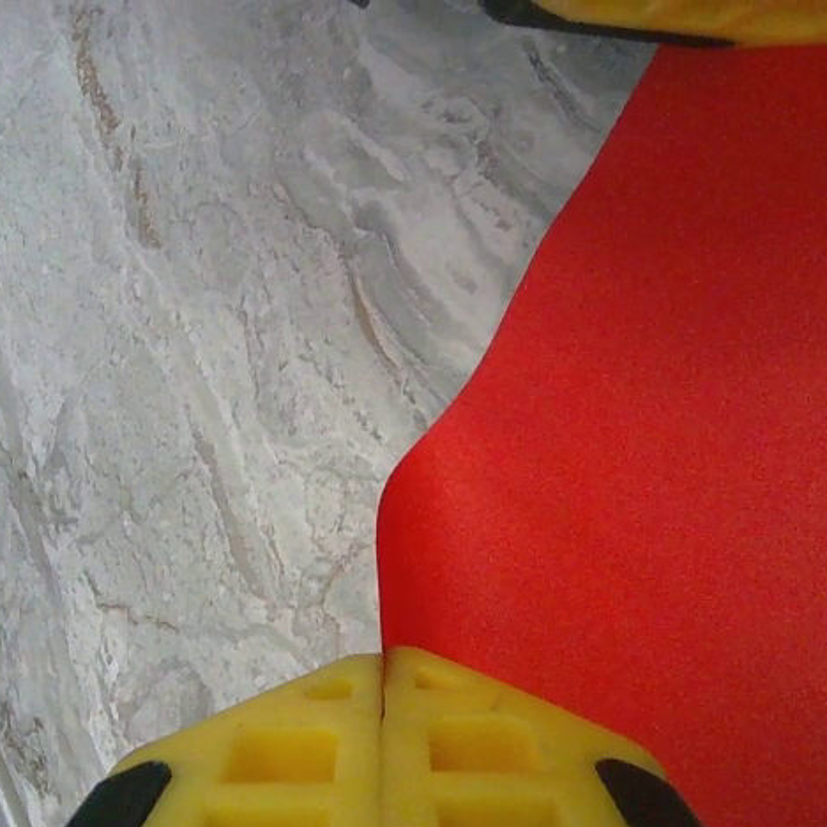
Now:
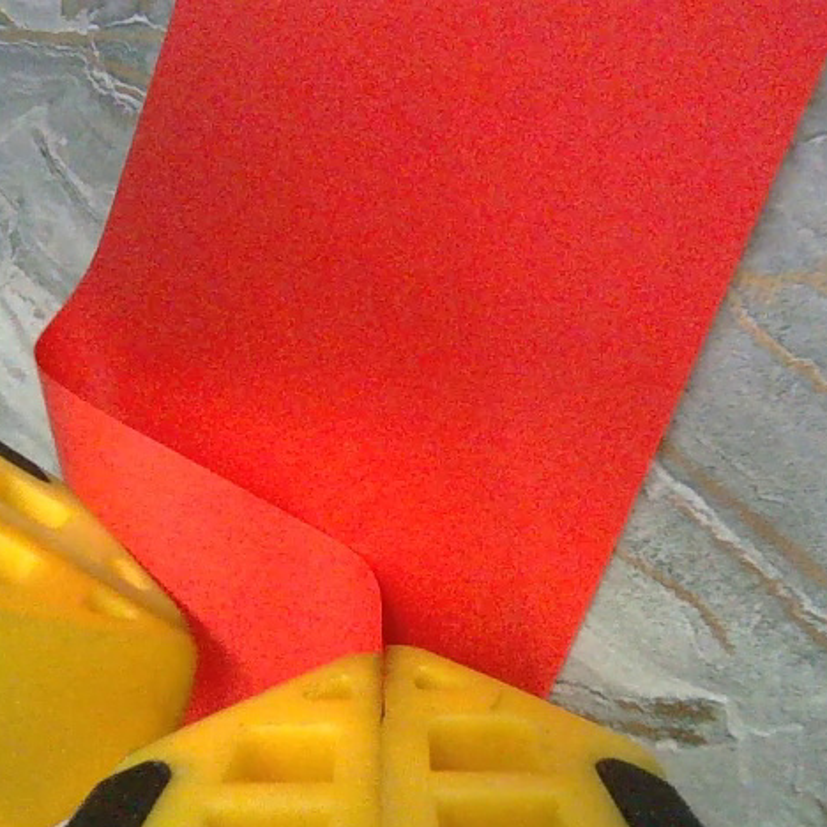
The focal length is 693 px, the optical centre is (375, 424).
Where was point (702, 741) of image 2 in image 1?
out of view
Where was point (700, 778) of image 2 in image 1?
out of view
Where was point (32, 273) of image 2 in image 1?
[501, 182]
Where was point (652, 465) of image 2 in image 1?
out of view
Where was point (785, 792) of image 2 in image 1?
out of view
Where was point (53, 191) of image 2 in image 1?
[541, 100]
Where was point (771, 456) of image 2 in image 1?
out of view
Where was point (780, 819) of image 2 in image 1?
out of view
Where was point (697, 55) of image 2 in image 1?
out of view
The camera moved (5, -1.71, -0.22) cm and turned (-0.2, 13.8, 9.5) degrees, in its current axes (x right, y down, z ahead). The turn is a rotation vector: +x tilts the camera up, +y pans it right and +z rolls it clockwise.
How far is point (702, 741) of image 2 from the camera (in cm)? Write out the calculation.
Match in image 1: out of view, so can't triangulate
Depth ≈ 8.0 cm
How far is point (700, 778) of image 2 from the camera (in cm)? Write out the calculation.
Match in image 1: out of view, so can't triangulate
Depth ≈ 8.0 cm
